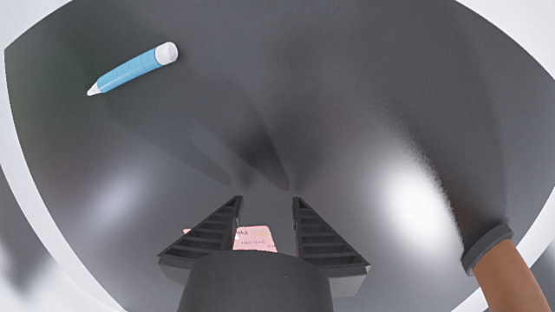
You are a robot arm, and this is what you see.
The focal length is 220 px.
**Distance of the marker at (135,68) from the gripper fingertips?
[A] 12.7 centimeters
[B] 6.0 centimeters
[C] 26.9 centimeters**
[A] 12.7 centimeters

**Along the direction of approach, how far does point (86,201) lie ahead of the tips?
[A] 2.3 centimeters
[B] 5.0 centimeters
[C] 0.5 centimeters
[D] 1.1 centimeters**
[A] 2.3 centimeters

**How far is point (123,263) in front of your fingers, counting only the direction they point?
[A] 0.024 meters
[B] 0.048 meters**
[A] 0.024 meters

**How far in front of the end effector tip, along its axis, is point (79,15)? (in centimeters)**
1.8 centimeters

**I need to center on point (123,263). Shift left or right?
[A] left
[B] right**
[A] left

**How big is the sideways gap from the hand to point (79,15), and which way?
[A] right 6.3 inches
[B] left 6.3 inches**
[B] left 6.3 inches

